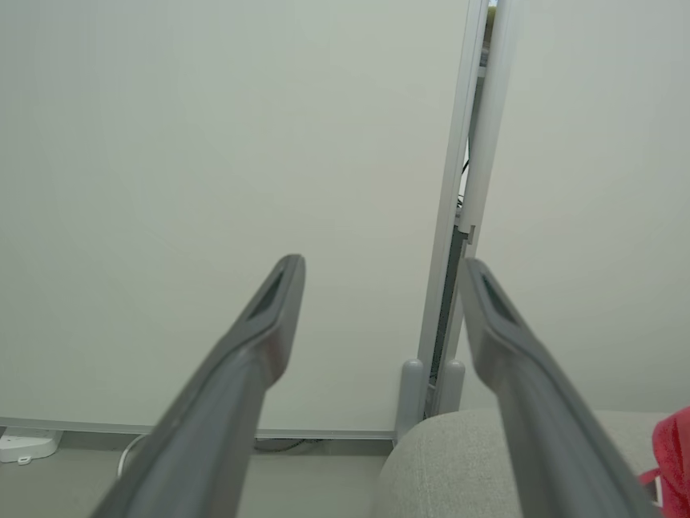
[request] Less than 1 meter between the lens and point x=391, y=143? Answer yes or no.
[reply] Yes
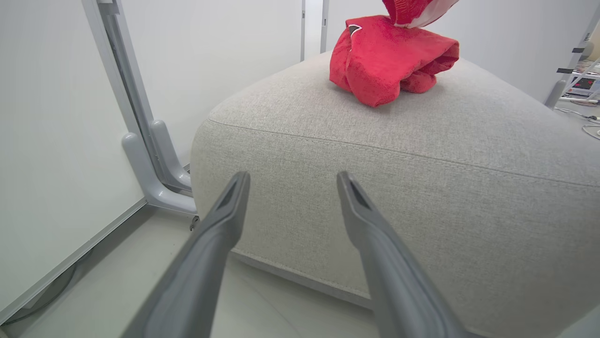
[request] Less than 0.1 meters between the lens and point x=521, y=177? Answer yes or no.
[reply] No
